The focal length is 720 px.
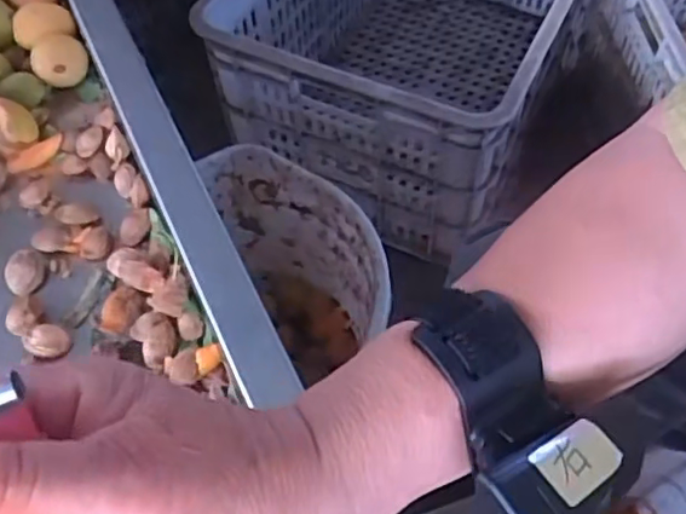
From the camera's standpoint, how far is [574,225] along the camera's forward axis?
28.0 cm

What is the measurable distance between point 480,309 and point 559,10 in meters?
0.602

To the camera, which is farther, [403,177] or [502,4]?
[502,4]

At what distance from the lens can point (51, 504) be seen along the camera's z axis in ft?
0.613

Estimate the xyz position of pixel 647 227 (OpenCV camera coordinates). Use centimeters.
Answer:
(11.7, -1.2, 26.8)

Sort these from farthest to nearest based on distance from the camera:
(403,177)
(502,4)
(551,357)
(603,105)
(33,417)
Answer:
(502,4), (603,105), (403,177), (551,357), (33,417)

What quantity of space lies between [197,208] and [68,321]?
0.342ft

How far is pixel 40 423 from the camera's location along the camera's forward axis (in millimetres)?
207

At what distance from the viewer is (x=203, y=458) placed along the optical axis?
0.683ft

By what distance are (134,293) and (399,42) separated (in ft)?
2.686

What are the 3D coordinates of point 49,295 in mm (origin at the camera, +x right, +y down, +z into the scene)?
(-176, 22, 452)

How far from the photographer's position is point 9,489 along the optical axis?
0.603 feet

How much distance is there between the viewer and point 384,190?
85.4 cm

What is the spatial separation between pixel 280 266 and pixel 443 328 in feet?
1.840

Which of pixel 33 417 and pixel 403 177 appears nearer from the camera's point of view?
pixel 33 417

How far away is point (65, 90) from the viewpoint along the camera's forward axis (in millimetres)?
539

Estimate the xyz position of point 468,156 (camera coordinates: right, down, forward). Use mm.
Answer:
(131, -104, 727)

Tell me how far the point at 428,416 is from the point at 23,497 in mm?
119

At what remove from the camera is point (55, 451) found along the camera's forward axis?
0.642 ft

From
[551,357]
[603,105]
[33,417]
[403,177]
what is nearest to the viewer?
[33,417]

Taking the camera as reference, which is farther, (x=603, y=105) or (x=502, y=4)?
(x=502, y=4)

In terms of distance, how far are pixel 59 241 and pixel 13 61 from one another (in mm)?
175

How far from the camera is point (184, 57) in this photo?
3.821 feet
